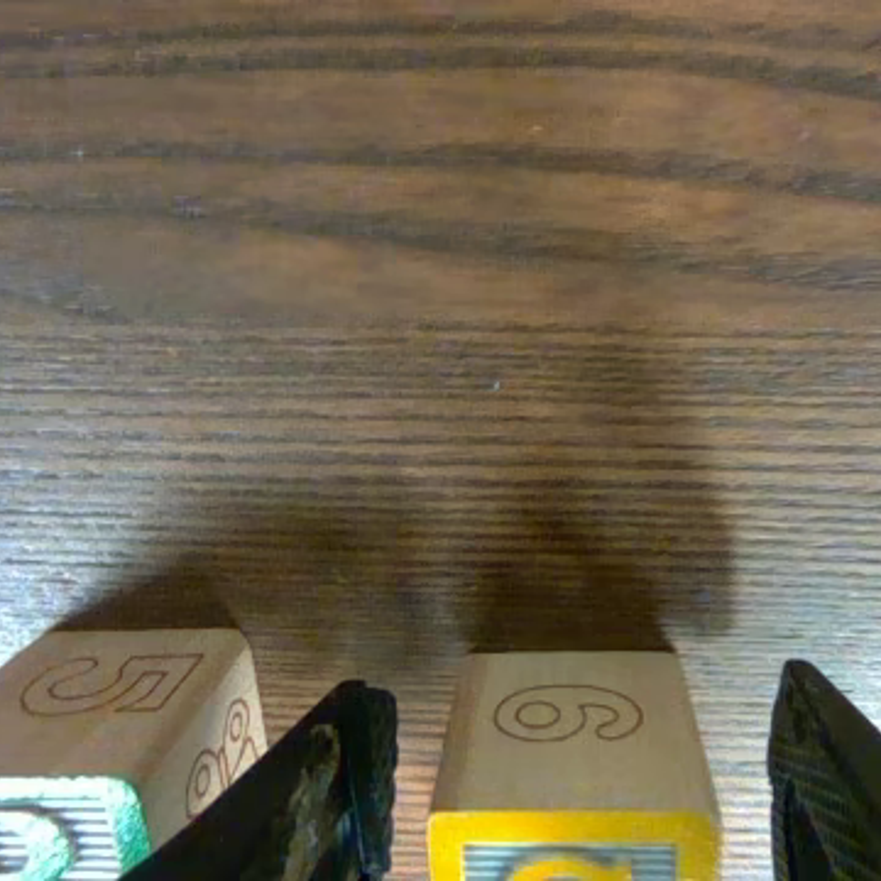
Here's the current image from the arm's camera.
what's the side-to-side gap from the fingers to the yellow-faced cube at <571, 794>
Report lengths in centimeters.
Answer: right 0.3
